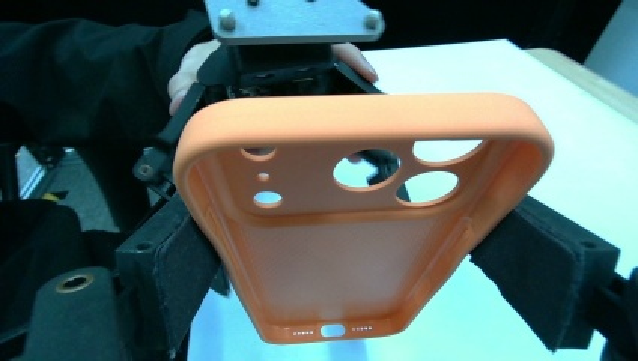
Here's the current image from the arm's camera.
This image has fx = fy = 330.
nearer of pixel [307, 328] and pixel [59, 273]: Pixel [307, 328]
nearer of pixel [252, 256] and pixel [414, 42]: Pixel [252, 256]
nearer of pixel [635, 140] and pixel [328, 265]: Pixel [328, 265]
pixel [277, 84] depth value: 0.168 m
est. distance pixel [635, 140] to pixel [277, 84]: 0.429 m
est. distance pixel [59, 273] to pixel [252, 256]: 0.265 m
